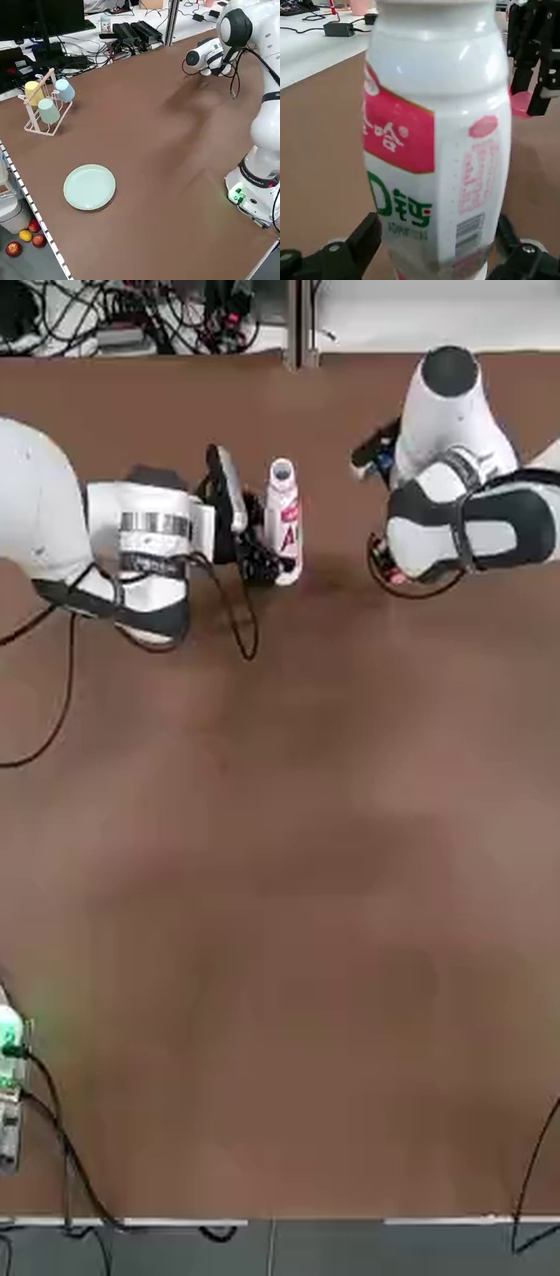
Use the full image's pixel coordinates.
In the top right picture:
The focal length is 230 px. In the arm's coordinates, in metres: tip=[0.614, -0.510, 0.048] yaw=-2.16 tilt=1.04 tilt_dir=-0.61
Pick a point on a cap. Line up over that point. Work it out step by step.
Cap: pixel (521, 104)
Where the gripper would land: (441, 254)
Offset right in the image ≈ 0.095 m
Offset up in the image ≈ 0.164 m
Image right, in the arm's axes = (cos(yaw), sin(yaw)) = (cos(-2.16), sin(-2.16)) = (-0.556, -0.831)
Image up, in the arm's axes = (-sin(yaw), cos(yaw)) = (0.831, -0.556)
Move = offset right * image right + offset up * image up = 0.095 * (-0.556, -0.831) + 0.164 * (0.831, -0.556) = (0.083, -0.170) m
Goal = tip + move = (0.614, -0.510) + (0.083, -0.170) = (0.697, -0.680) m
Distance to move = sqrt(0.083^2 + (-0.170)^2) = 0.189 m
Lined up before moving (within 0.02 m)? 0.189 >= 0.02, so no
